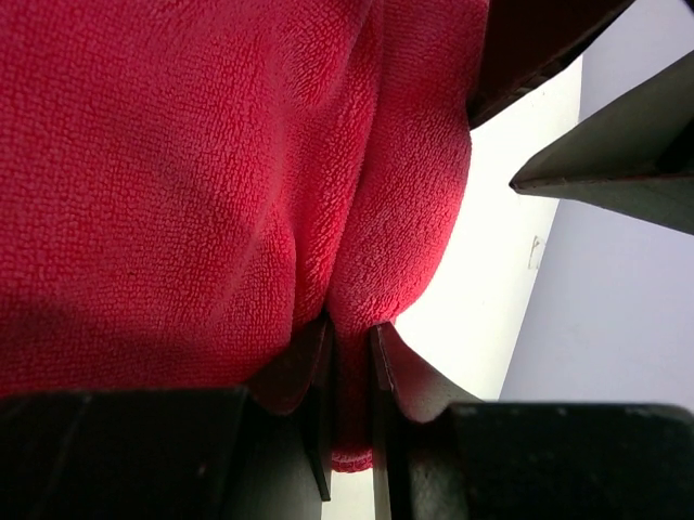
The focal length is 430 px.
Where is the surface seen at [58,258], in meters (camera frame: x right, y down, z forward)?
(-0.052, -0.001, 0.073)

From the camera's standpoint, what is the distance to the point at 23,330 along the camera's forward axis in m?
0.07

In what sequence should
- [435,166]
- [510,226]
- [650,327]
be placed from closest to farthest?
[435,166]
[510,226]
[650,327]

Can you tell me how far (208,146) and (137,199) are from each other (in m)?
0.02

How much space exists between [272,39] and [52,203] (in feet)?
0.20

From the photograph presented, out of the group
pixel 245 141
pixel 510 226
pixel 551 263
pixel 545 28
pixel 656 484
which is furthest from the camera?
pixel 551 263

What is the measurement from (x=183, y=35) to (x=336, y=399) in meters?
0.10

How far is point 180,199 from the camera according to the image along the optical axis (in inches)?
3.52

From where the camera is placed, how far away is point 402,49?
12.2cm

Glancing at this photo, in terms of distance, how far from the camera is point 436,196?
126mm

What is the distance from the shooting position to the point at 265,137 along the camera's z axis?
104 millimetres

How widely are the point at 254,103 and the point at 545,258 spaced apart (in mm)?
669

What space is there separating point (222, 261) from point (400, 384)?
0.162 feet

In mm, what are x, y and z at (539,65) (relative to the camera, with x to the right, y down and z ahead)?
(32, -35, 73)

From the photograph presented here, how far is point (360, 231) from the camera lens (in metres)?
0.13

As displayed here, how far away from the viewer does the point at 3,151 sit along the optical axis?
65mm

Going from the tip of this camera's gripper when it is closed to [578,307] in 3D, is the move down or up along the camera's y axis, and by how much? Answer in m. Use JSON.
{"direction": "down", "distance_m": 0.042}

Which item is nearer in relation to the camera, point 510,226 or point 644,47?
point 510,226

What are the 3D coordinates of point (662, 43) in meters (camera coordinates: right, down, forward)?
(0.386, -0.281, 0.531)

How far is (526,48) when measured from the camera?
0.07 meters

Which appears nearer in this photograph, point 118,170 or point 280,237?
point 118,170

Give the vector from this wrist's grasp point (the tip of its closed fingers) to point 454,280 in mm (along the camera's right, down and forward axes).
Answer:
(72, -9, 154)

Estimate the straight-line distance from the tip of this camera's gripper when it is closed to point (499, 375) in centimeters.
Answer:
45.1

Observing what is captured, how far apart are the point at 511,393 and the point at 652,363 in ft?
0.62

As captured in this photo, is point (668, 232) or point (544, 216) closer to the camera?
point (544, 216)

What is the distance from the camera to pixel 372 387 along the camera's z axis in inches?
4.70

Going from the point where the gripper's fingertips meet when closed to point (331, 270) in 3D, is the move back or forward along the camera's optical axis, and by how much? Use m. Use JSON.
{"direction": "back", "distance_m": 0.021}
